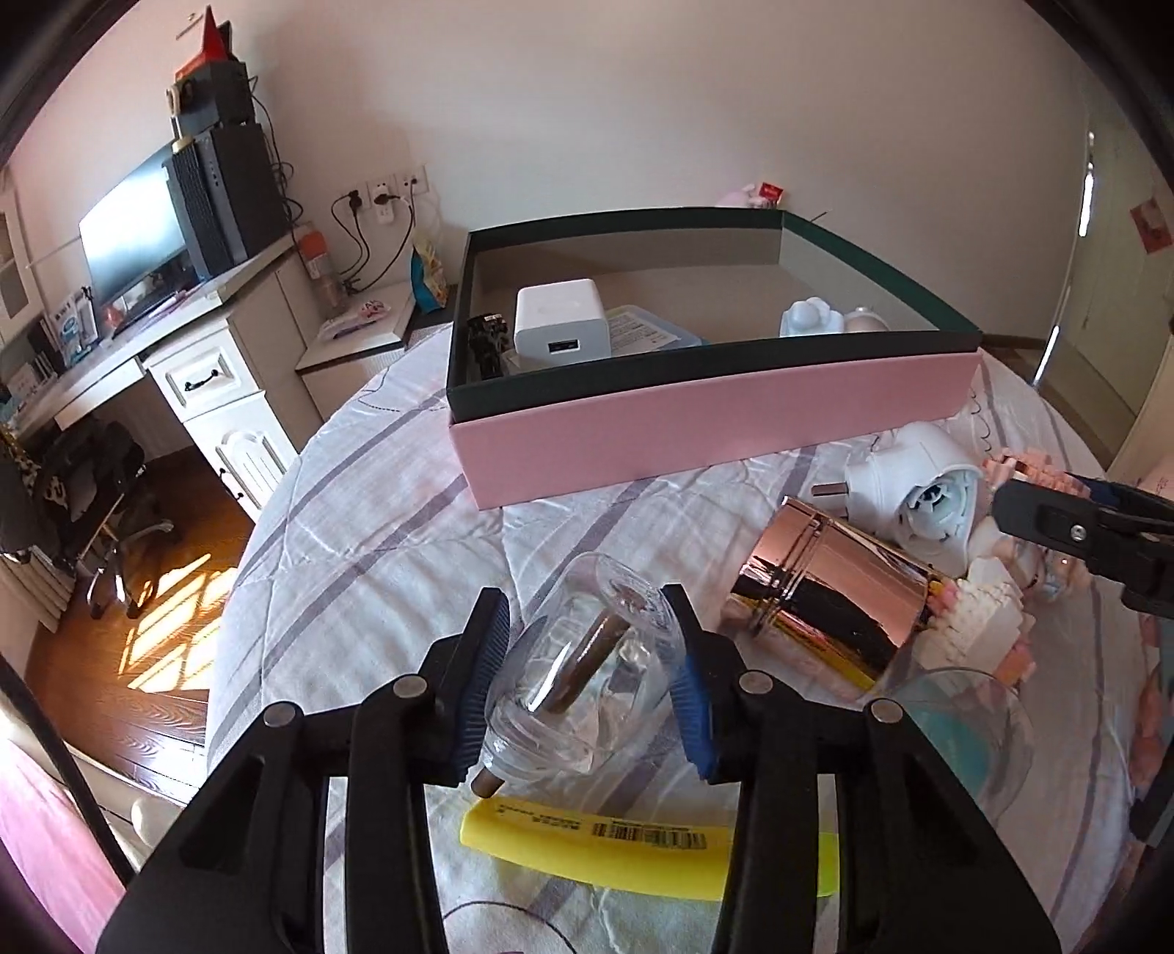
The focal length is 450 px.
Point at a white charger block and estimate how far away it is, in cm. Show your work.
Location: (561, 329)
Opposite edges: (513, 330), (606, 317)
Span in the image = √((606 − 513)² + (330 − 317)²) = 94 px
Actual span ≈ 3.8 cm
Distance from the camera = focal length × actual span / span in the image = 450 × 3.8 / 94 = 18.2 cm
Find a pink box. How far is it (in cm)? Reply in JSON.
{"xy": [704, 425], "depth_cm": 17.6}
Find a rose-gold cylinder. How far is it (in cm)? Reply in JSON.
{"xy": [828, 617], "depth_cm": 10.5}
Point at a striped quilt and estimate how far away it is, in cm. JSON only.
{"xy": [351, 514], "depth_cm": 18.5}
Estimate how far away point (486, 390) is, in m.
0.151
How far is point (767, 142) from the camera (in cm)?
100.3
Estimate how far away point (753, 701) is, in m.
0.069
